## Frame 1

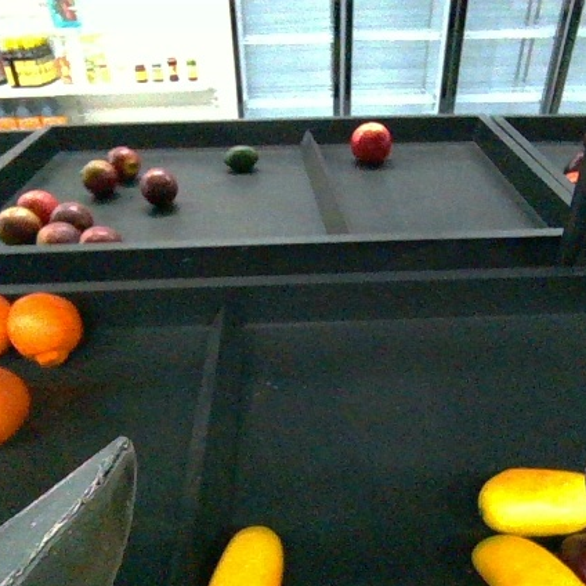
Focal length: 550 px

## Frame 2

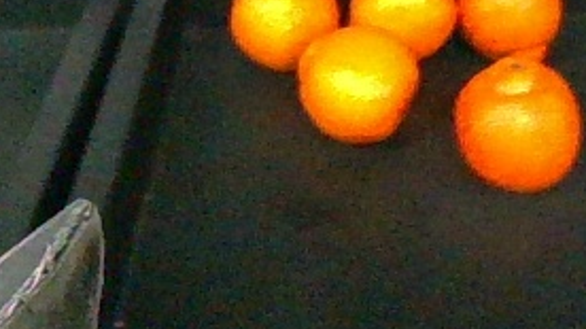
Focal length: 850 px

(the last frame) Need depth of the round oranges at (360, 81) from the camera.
About 0.6 metres
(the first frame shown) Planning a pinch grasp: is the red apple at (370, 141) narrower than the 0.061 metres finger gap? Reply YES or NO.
NO
